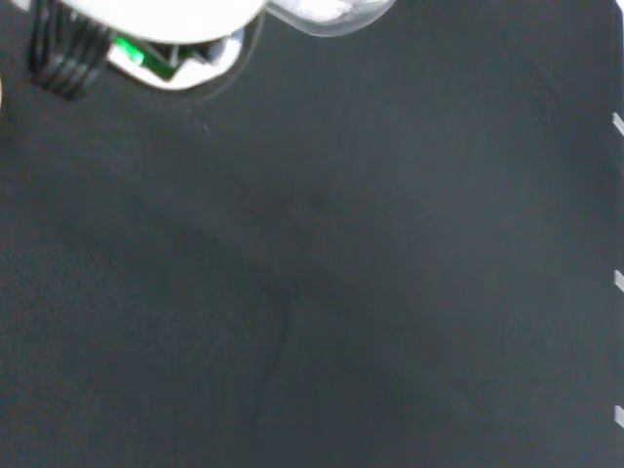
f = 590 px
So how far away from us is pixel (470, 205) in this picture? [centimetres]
Depth: 54.8 cm.

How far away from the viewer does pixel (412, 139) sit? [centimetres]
Its depth is about 51.0 cm.

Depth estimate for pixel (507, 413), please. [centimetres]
Depth: 51.4 cm.

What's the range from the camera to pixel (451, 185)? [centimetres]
Maybe 53.5 cm.

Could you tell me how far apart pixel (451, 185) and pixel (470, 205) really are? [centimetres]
Straight line: 2.9 cm.

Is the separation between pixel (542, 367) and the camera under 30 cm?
No.

